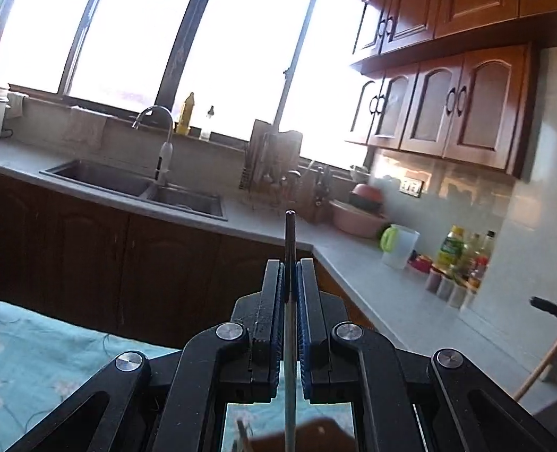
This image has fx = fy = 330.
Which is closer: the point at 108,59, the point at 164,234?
The point at 164,234 is closest.

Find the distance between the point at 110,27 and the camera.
Close to 149 centimeters.

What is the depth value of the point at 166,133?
156 centimeters from the camera.

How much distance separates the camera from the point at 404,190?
Approximately 168 centimeters.

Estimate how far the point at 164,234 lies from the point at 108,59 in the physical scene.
It comes to 120 centimeters.

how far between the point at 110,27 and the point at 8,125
Close to 84 centimeters.

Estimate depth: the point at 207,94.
Somewhere near 173 centimeters.

